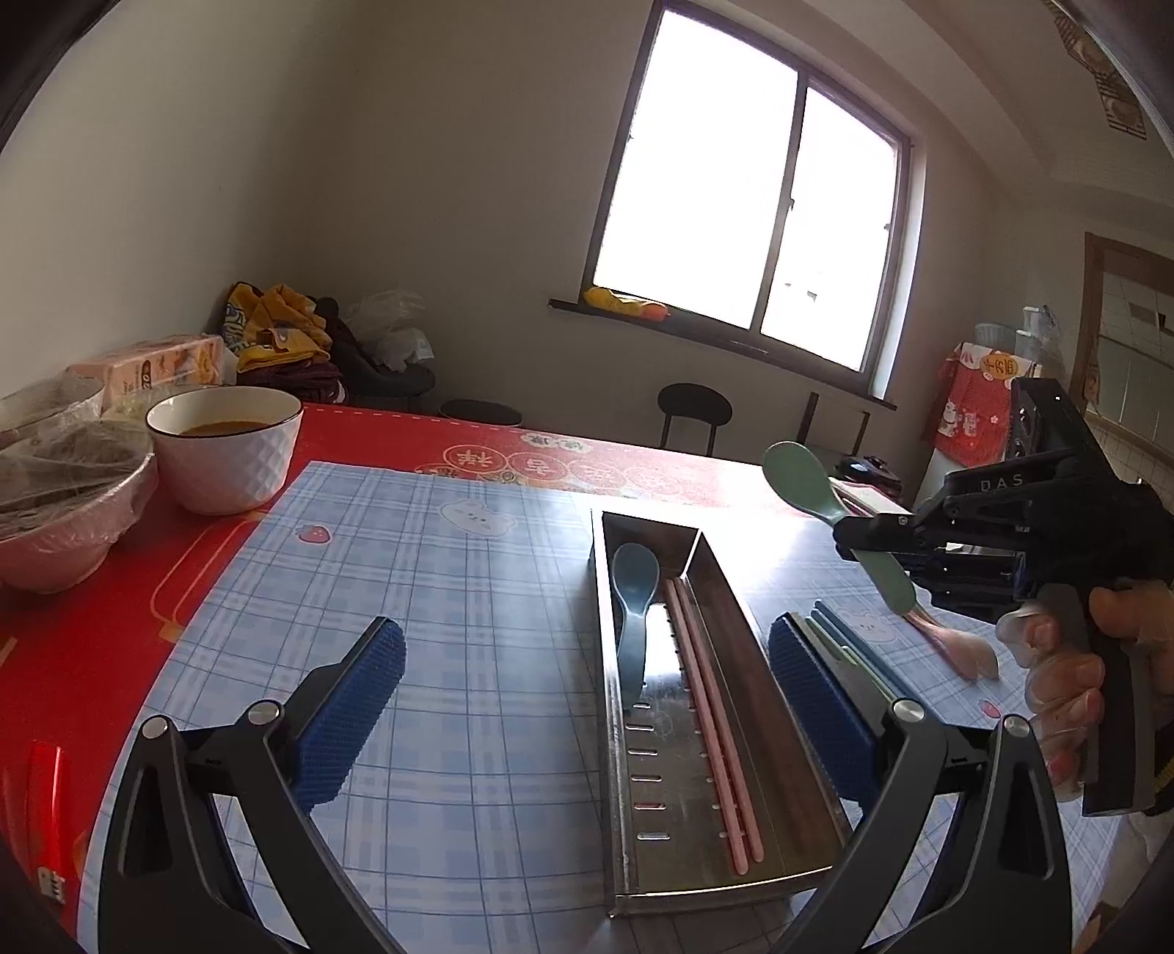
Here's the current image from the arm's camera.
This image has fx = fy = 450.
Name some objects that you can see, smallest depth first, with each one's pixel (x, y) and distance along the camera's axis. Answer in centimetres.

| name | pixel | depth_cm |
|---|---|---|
| metal tray | [666, 850] | 13.9 |
| pink chopstick | [726, 800] | 16.2 |
| pink chopstick | [729, 751] | 19.1 |
| white bowl | [225, 475] | 25.0 |
| blue spoon | [635, 575] | 30.7 |
| black stool | [469, 410] | 119.5 |
| black stool | [691, 401] | 136.8 |

